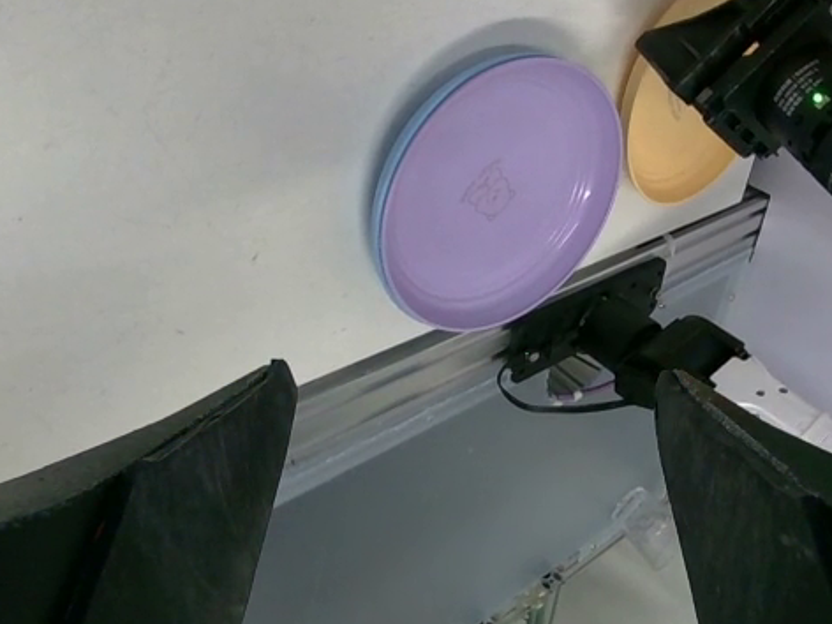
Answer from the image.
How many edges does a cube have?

A cube has 12 edges.

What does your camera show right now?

A purple plate rests on top of a blue one at the edge of a white table, with an orange-yellow plate and some black robotic equipment nearby.

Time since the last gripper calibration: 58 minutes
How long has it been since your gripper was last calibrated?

It has been 58 minutes since my gripper was last calibrated.

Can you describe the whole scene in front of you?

I'm looking down at a white tabletop with a metal rail along its edge, where a purple plate is stacked on a blue one and an orange-yellow plate sits close by. Black mechanical parts are at the upper right and below the table edge, and a grey surface lies beyond the rail. Two dark gripper fingers reach in from the lower corners.

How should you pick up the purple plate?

Grip its rim gently, keep it level.

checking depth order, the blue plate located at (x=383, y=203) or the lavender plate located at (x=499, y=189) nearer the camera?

The blue plate, it seems.

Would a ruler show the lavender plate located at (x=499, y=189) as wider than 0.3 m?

No

